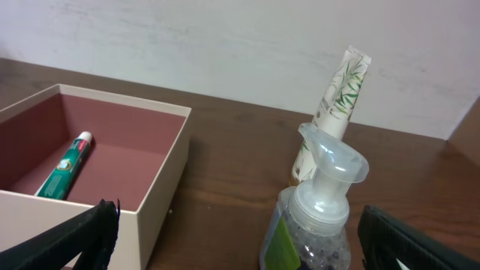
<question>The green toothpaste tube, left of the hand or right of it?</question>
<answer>Left.</answer>
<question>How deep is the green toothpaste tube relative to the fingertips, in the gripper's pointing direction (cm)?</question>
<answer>Approximately 15.2 cm.</answer>
